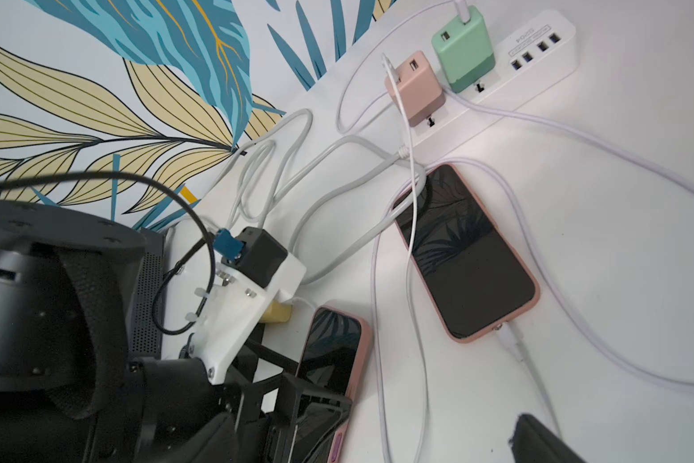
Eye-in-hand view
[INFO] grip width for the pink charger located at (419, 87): 0.035 m
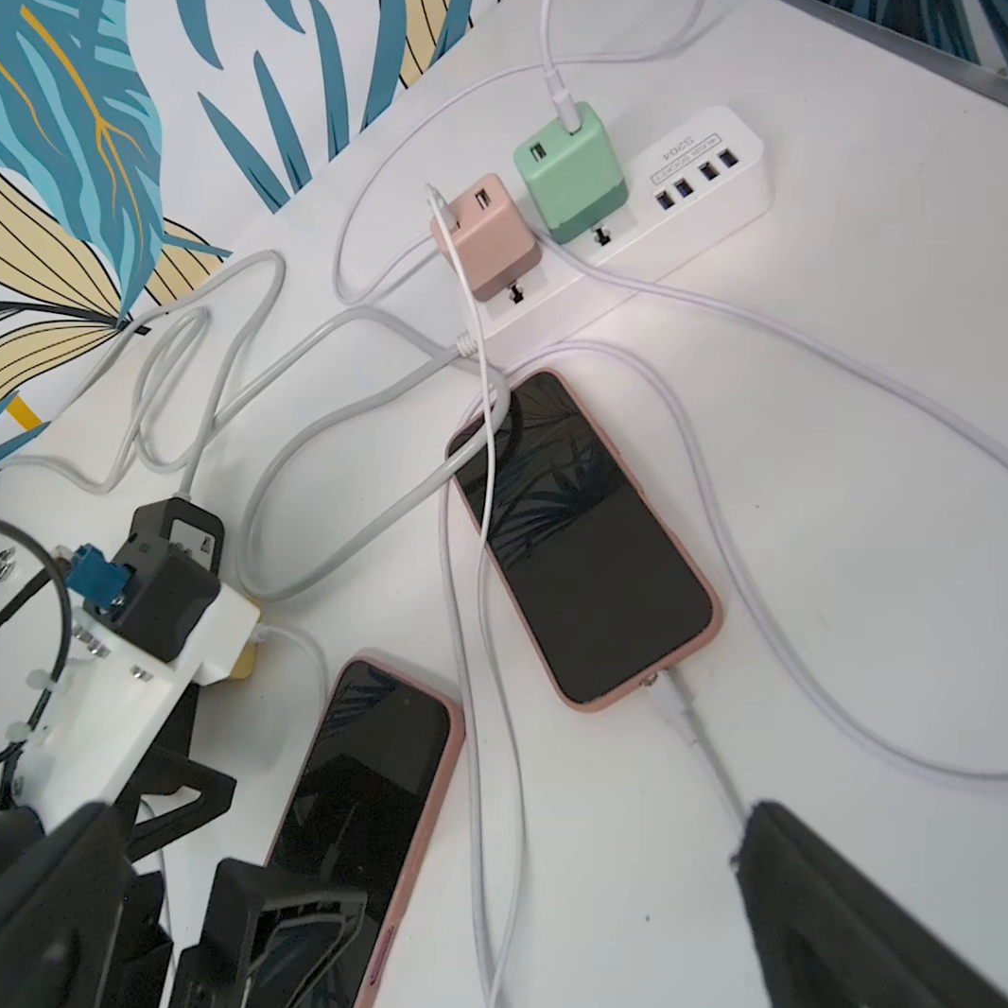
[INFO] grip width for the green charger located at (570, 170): 0.042 m
